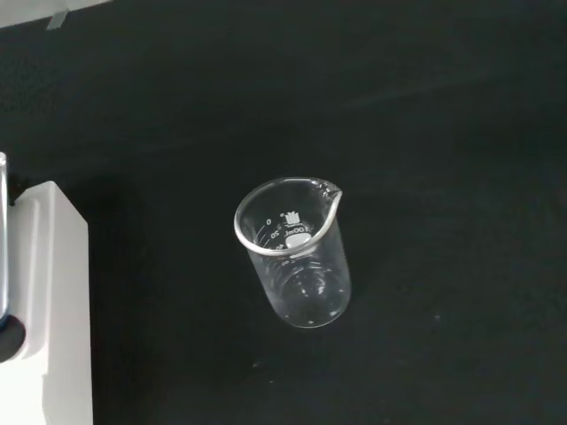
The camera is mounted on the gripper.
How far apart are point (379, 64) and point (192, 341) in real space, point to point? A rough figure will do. ~12 inches
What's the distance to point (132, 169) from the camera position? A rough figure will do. ~18 inches
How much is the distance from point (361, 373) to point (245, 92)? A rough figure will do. ~12 inches
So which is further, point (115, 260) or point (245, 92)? point (245, 92)
